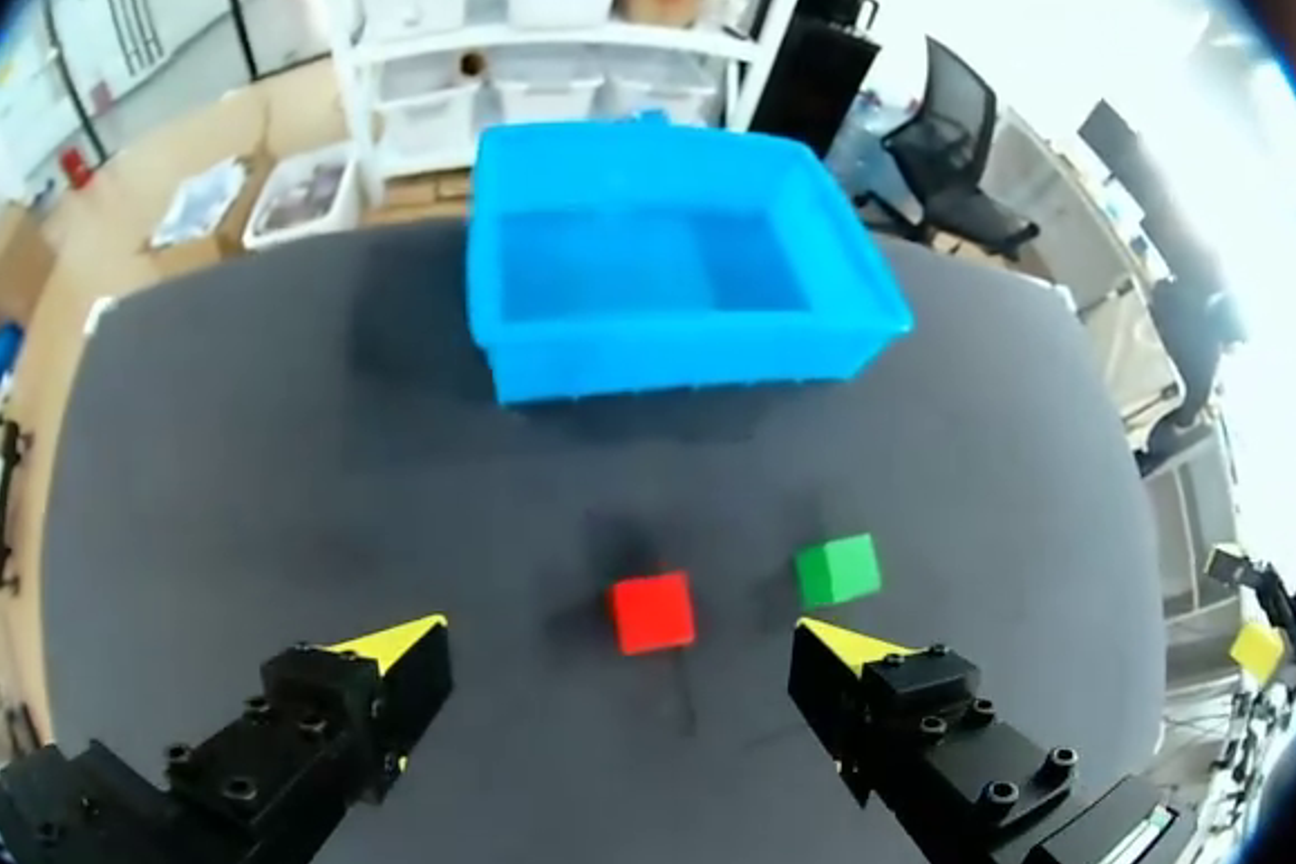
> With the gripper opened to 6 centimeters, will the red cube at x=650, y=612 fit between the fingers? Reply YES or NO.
YES
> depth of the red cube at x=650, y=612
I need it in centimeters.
approximately 18.8 centimeters
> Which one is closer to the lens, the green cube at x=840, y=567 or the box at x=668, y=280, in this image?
the green cube
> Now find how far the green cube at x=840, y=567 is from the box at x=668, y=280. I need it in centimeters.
approximately 20.0 centimeters
